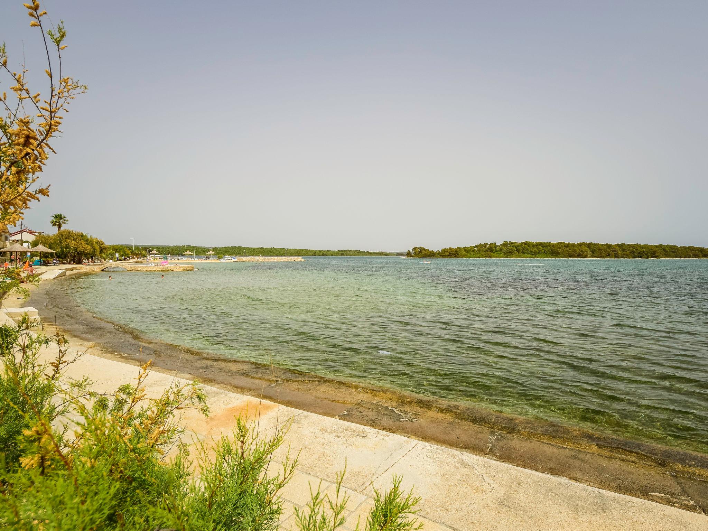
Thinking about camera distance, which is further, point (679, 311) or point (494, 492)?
point (679, 311)

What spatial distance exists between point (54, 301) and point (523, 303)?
29.7 m

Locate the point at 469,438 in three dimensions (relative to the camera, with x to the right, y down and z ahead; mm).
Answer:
(1788, 2675, 5590)

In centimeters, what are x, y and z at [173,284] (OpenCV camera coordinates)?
(-1950, 204, 3909)

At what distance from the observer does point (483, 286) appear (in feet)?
134

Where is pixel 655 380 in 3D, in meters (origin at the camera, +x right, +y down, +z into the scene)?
(8.09, 3.07, 9.70)

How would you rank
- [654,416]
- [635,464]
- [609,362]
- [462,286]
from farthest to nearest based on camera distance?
[462,286]
[609,362]
[654,416]
[635,464]

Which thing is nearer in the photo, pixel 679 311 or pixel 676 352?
pixel 676 352

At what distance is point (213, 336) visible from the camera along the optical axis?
13.9 metres

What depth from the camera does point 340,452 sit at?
424 cm

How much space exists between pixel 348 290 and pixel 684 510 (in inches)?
1194

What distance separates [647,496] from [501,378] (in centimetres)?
524

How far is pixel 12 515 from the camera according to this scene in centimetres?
143

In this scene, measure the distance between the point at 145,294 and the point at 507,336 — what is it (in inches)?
1057

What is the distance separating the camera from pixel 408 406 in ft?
23.5

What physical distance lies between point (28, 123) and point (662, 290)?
49.3m

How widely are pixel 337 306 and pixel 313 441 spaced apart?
18.3m

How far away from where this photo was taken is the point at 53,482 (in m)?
1.49

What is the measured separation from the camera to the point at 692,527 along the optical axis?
10.3ft

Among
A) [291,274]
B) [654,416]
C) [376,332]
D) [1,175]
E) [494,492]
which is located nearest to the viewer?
[1,175]

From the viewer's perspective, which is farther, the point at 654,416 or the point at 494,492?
the point at 654,416

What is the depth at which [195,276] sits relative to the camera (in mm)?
53906

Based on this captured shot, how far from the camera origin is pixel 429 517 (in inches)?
124
